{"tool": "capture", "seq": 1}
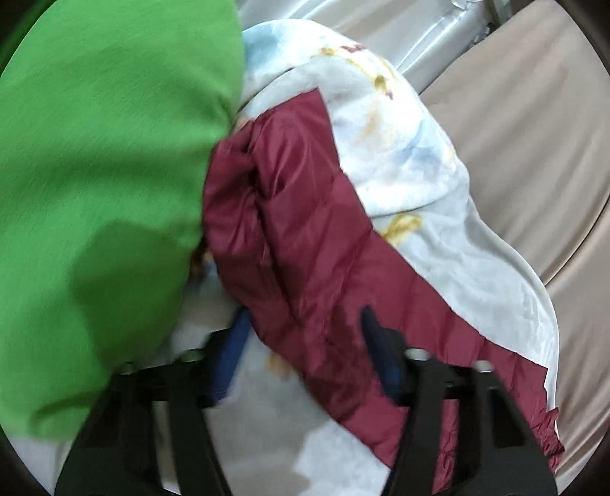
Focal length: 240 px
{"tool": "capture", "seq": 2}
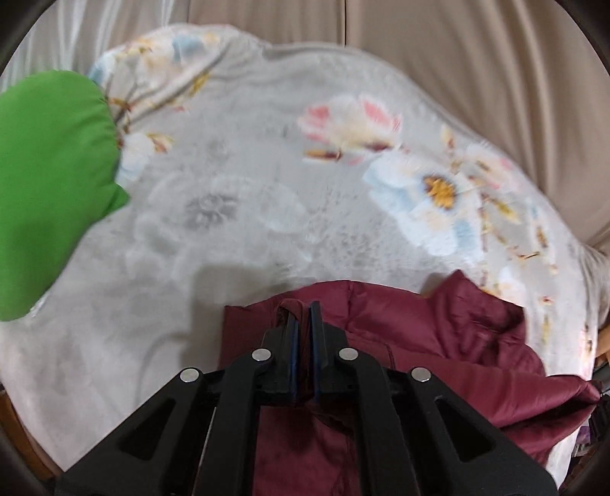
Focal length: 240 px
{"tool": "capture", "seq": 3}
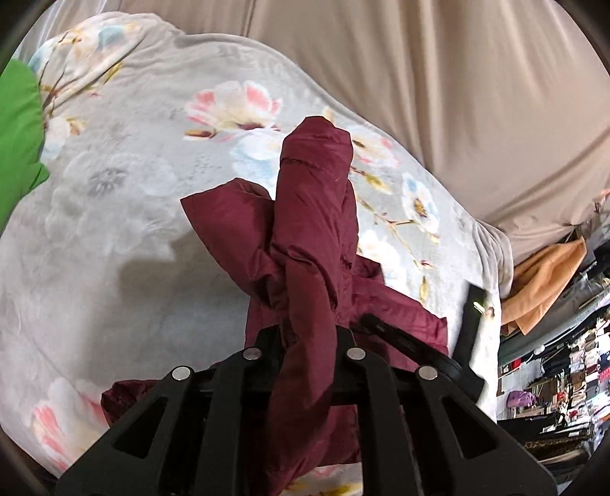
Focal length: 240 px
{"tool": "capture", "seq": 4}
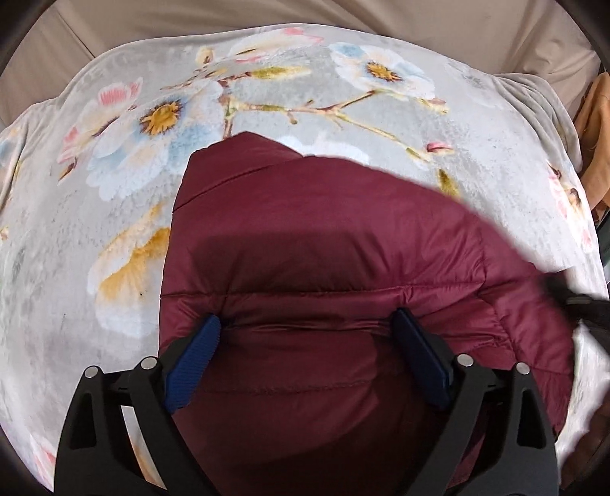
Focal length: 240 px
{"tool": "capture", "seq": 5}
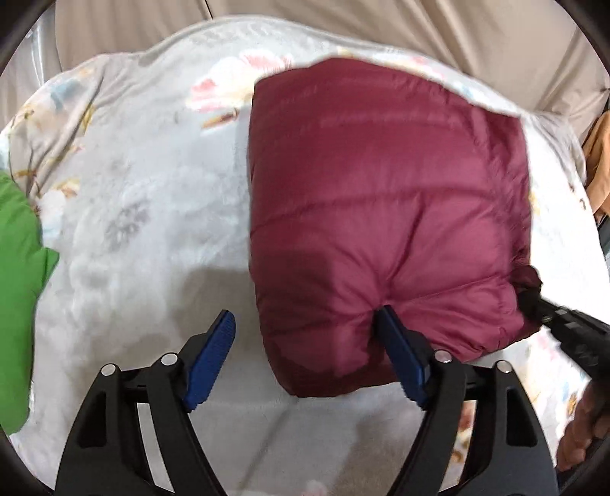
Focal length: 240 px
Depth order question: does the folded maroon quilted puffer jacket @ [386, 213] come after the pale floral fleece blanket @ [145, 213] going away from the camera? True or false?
False
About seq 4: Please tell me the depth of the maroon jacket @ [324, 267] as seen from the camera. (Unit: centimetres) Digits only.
11.4
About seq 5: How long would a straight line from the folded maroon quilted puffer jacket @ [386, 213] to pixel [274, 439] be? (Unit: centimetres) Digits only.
17.1
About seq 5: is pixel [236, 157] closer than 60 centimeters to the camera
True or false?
True
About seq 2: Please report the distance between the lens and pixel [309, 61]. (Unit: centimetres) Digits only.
36.0
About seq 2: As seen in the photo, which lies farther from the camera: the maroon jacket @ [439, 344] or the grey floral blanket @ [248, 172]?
grey floral blanket
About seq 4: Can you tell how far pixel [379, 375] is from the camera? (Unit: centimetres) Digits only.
10.0
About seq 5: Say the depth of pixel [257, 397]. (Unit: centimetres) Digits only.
14.5
